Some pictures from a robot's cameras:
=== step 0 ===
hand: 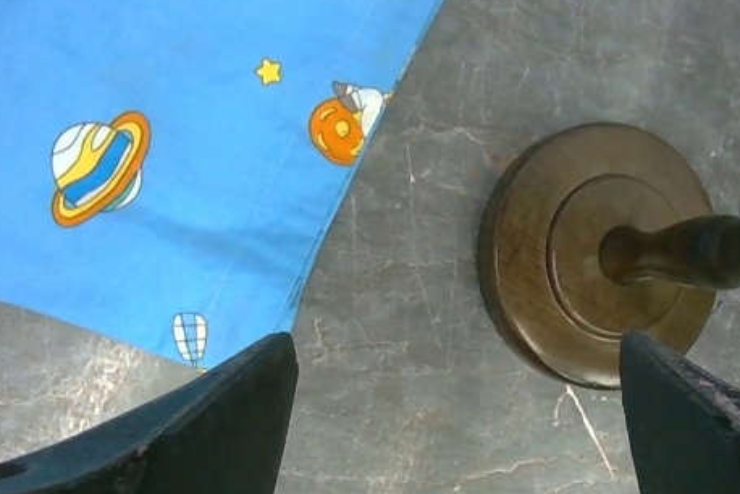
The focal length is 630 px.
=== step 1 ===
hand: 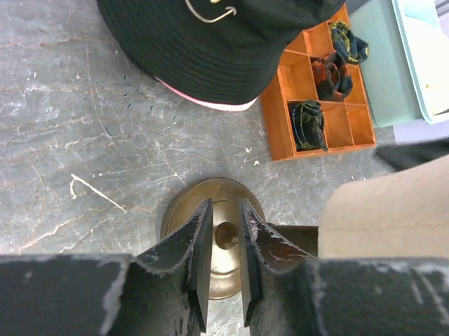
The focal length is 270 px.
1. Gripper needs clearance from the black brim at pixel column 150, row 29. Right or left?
right
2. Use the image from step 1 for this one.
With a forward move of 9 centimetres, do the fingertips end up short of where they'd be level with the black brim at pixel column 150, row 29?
yes
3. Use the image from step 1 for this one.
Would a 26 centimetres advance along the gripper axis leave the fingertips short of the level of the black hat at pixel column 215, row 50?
no
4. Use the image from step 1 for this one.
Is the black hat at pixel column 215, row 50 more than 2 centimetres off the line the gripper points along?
no
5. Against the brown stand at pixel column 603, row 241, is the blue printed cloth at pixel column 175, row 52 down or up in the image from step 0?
up
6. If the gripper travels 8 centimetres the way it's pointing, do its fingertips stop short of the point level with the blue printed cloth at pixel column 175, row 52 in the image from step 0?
yes
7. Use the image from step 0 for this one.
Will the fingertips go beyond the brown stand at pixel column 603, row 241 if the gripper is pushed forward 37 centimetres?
yes
